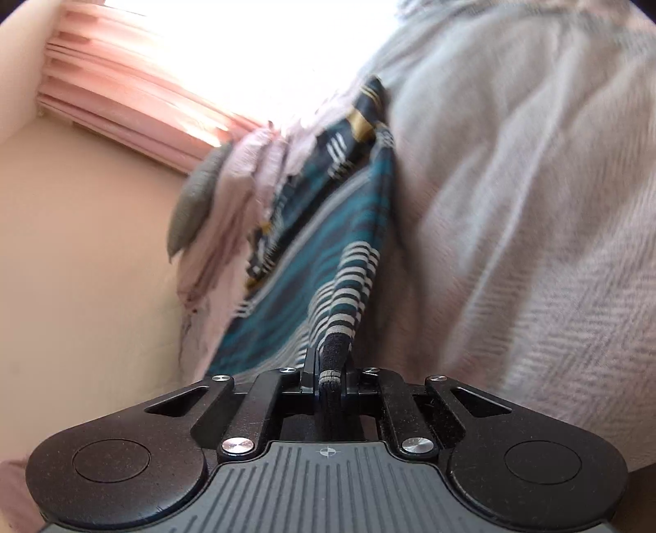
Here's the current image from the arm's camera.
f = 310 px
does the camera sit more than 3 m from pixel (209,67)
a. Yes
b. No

b.

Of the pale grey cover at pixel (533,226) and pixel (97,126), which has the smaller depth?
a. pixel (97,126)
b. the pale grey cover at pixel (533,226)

b.

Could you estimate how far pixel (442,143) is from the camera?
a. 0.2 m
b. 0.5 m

a.

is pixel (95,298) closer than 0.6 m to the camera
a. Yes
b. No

b.

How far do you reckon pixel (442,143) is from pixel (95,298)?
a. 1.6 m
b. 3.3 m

a.

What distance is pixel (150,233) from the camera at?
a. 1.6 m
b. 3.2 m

a.

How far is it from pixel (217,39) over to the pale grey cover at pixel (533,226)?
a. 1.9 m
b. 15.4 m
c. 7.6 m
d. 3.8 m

a.

